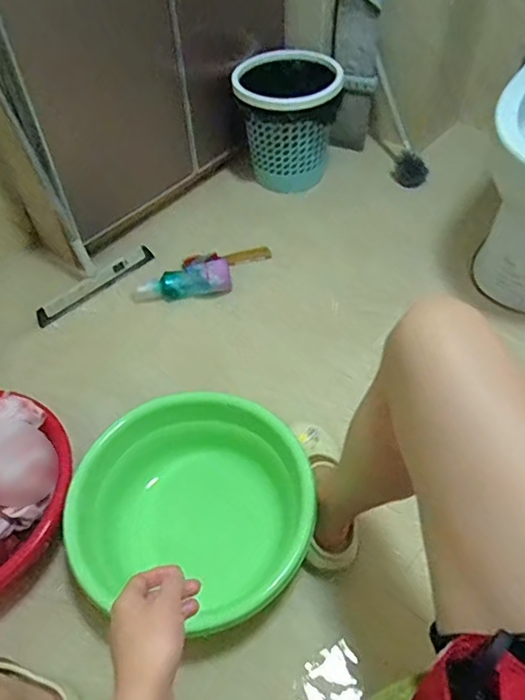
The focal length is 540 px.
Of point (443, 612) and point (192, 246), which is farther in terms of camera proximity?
point (192, 246)

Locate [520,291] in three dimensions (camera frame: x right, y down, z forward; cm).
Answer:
(54.7, -12.4, 114.0)

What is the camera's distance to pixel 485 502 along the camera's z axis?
43.5cm

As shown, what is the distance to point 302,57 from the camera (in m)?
1.293

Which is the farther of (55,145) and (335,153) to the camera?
(335,153)

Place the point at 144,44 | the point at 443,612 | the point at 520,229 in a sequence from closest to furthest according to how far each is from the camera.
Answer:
the point at 443,612, the point at 520,229, the point at 144,44

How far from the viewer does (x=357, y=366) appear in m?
1.045

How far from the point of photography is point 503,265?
1.117 metres

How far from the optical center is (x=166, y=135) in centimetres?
129.5

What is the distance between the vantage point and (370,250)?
4.407ft

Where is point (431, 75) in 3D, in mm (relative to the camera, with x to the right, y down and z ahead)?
(429, -699, 1366)

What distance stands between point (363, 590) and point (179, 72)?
1.127m

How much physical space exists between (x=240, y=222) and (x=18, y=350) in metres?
0.614

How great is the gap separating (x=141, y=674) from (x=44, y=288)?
3.410 feet

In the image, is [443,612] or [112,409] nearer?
[443,612]

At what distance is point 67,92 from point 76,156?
0.142 m

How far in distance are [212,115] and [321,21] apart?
1.154ft

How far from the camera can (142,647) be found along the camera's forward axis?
37.7cm

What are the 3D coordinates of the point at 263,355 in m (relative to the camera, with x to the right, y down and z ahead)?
(0.003, 0.010, 1.100)

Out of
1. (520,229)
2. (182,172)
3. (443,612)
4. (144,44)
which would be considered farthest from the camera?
(182,172)

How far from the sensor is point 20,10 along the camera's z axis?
1082mm

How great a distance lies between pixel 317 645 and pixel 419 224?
940 mm

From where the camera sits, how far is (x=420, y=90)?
1415 millimetres
